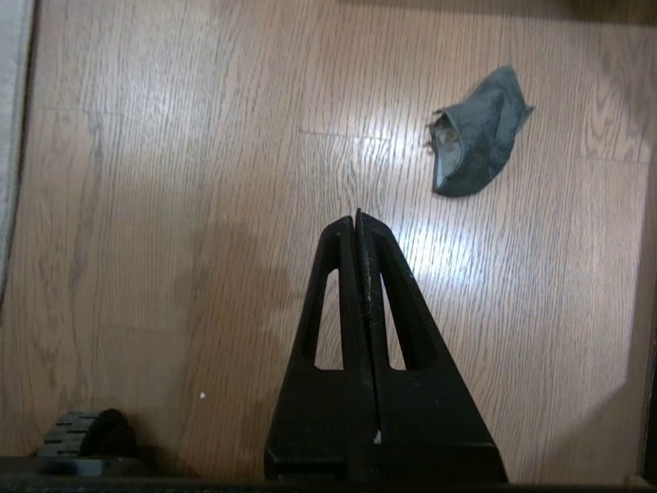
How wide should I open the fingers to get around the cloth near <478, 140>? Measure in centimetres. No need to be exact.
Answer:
about 15 centimetres
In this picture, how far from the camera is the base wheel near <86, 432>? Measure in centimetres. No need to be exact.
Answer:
about 52 centimetres
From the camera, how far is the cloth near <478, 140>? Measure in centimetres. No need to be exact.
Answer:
about 54 centimetres
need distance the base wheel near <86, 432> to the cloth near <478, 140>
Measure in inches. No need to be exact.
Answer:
about 23 inches
